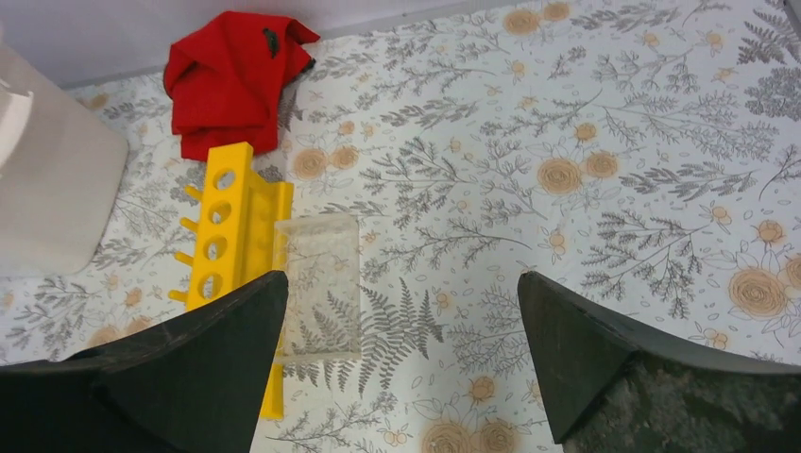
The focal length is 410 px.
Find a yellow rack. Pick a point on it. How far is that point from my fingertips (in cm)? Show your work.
Where the fingertips would meet: pixel (402, 281), depth ≈ 14.9 cm
Yellow rack: pixel (246, 203), depth ≈ 35.0 cm
Ahead = object depth − fingertip depth = 35.0 − 14.9 = 20.1 cm
Right of the fingertips ≈ -13.5 cm
Down from the fingertips ≈ -4.2 cm
Straight-line distance = √(ahead² + right² + down²) = √(20.1² + (-13.5)² + (-4.2)²) = 24.6 cm
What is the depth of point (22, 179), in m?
0.38
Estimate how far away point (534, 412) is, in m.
0.33
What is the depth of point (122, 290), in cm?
44.4
